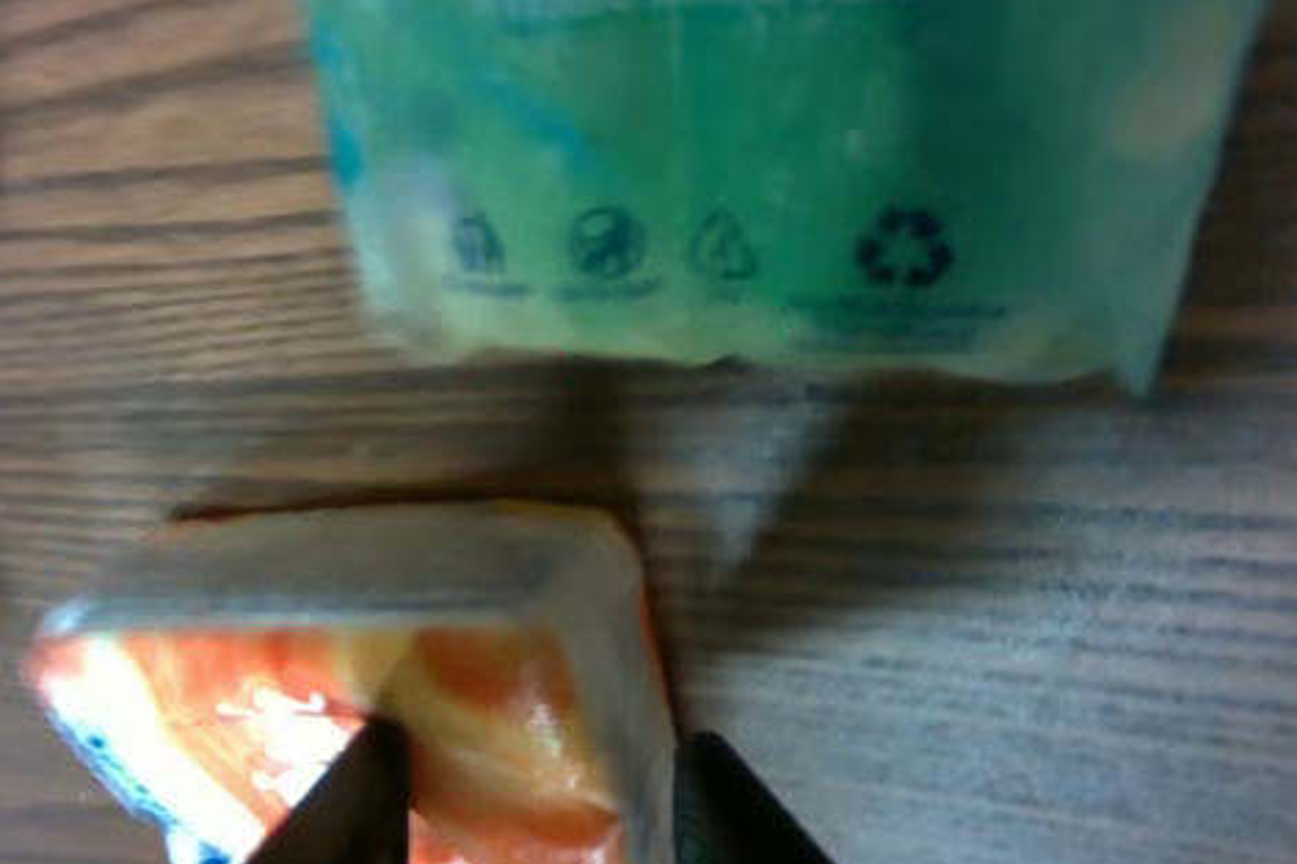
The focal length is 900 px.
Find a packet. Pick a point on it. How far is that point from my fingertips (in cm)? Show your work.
Where the fingertips would meet: at (564, 775), depth: about 9.5 cm
Packet: at (442, 616), depth: about 8.4 cm
Ahead = object depth - fingertip depth = 8.4 - 9.5 = -1.1 cm
Right of the fingertips: about -1.1 cm
Down from the fingertips: about -1.9 cm
Straight-line distance = sqrt(ahead^2 + right^2 + down^2) = sqrt((-1.1)^2 + (-1.1)^2 + (-1.9)^2) = 2.5 cm
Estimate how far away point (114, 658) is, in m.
0.098
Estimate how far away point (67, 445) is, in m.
0.127
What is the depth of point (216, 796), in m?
0.103
